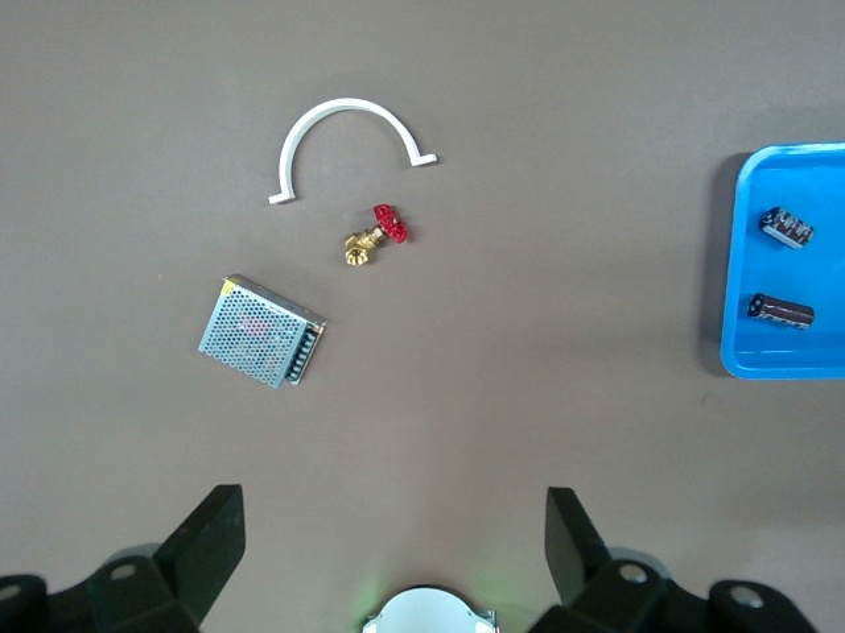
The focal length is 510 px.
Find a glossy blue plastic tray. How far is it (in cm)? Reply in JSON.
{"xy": [799, 178], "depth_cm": 57.2}
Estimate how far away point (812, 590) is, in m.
0.686
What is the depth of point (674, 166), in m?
0.581
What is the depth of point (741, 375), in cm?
59.7
